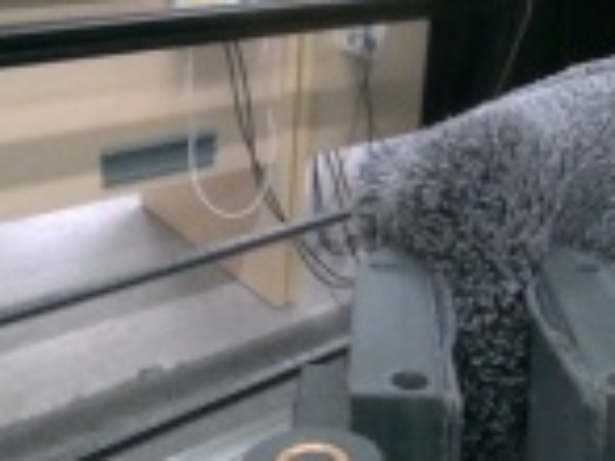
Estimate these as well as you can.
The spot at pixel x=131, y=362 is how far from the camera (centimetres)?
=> 167.0 centimetres
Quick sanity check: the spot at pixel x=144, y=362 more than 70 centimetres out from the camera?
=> yep
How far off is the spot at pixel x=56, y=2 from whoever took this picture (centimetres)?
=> 131.9 centimetres
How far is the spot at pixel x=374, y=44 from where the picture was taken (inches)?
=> 66.3 inches
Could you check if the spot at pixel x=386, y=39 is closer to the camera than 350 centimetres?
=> yep
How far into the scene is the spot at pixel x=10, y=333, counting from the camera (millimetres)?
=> 1729 millimetres
